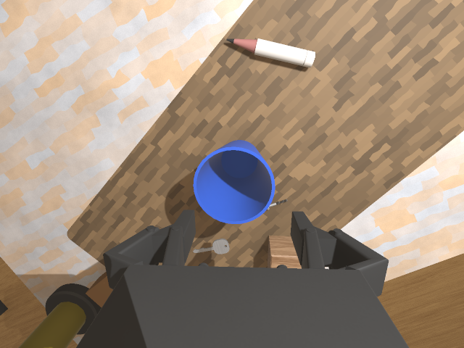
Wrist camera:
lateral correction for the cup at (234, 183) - Left.
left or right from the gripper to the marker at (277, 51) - Right.
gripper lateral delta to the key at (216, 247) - Left by 3.8 cm.
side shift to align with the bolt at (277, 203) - Right by 4.7 cm.
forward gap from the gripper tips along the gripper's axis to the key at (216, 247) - 17.0 cm.
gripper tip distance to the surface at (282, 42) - 23.0 cm.
